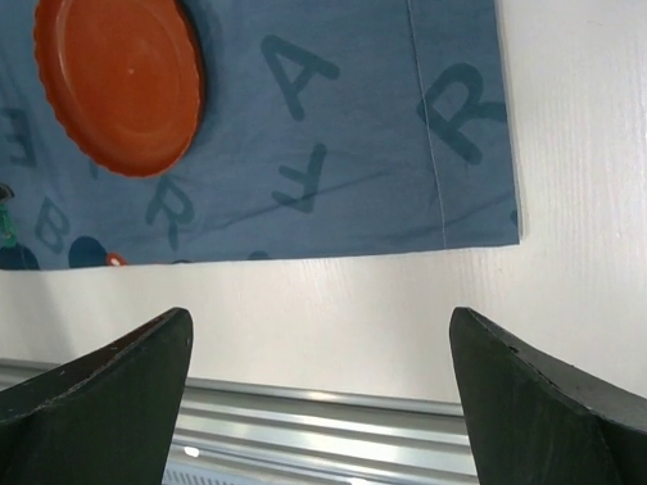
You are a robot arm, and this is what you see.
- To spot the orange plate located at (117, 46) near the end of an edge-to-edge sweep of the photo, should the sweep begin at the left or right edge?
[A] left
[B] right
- B
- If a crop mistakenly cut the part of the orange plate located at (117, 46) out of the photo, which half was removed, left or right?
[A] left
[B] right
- A
